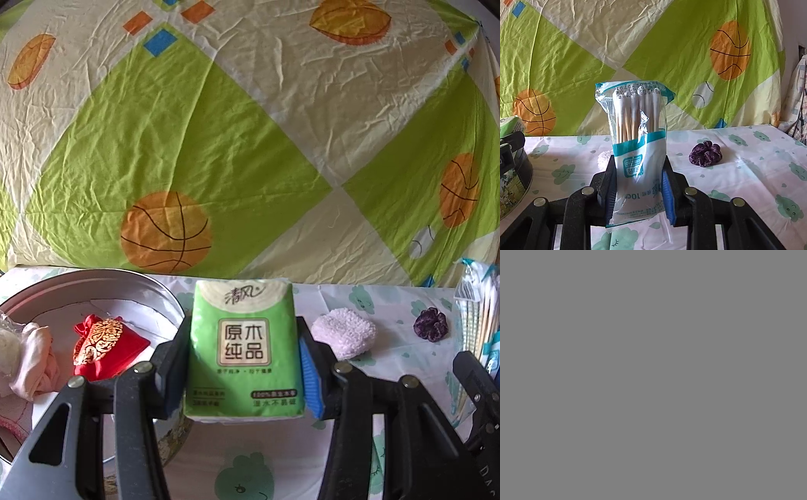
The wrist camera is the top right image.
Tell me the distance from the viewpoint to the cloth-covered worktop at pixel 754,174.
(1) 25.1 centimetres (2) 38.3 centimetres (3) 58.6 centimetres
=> (1)
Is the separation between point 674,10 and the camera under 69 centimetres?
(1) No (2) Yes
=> (2)
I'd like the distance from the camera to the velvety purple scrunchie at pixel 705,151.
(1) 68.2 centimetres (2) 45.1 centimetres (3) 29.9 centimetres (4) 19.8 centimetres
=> (3)
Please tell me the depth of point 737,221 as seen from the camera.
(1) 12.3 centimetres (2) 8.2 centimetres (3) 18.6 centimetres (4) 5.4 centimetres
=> (4)
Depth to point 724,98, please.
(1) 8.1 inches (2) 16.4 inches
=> (2)
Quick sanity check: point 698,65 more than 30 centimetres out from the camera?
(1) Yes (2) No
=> (1)
